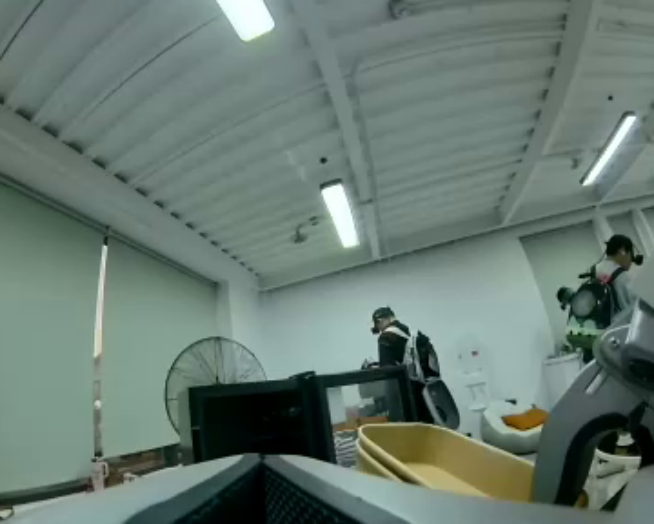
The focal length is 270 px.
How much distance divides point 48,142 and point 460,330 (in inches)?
179.51

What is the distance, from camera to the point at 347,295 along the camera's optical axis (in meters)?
3.987

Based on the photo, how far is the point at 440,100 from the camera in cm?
214.3

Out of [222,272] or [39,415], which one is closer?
[39,415]

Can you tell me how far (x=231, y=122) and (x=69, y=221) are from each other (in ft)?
4.935

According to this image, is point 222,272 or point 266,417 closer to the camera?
point 266,417

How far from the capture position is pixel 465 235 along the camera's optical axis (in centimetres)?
380.2

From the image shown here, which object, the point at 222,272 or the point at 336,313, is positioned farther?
the point at 336,313

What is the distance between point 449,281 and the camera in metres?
3.741

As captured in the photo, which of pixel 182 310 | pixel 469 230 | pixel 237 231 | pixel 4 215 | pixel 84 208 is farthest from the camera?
pixel 469 230

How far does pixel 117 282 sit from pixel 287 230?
6.583 ft

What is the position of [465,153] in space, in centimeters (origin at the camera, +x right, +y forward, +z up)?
(138.7, 273.3, 108.5)

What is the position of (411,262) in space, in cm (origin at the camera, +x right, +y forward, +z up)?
(118.4, 398.5, 0.6)

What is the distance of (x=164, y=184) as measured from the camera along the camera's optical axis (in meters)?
2.217

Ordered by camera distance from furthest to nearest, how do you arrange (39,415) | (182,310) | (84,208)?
(182,310), (84,208), (39,415)

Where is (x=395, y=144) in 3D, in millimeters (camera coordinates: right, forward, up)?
(621, 2503, 1039)

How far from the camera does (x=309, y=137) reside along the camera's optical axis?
2253 millimetres

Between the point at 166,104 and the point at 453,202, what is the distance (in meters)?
3.189

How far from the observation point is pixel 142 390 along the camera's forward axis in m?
1.796

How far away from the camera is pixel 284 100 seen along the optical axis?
1.907 metres

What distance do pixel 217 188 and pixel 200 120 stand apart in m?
0.746

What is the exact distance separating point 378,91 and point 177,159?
5.339 ft

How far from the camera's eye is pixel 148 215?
2.248 meters
